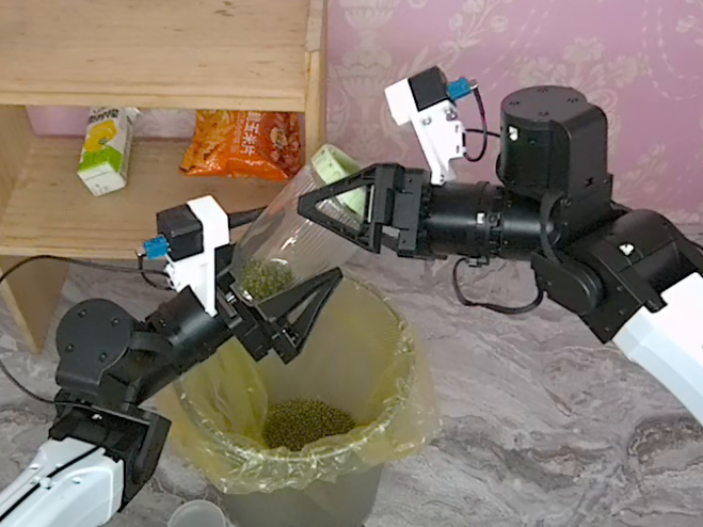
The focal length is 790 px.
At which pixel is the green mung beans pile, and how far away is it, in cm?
(288, 425), 97.2 cm
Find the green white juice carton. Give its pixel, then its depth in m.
(108, 132), 0.971 m
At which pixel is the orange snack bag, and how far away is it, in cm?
(220, 143), 97.2 cm
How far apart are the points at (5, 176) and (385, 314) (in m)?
0.50
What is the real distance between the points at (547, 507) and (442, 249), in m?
0.47
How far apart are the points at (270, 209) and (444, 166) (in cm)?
14.8
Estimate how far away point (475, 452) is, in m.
0.99
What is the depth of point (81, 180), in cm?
95.0
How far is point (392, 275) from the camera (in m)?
1.18
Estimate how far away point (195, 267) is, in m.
0.61
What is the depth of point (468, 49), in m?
1.02
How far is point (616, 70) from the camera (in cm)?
104.5
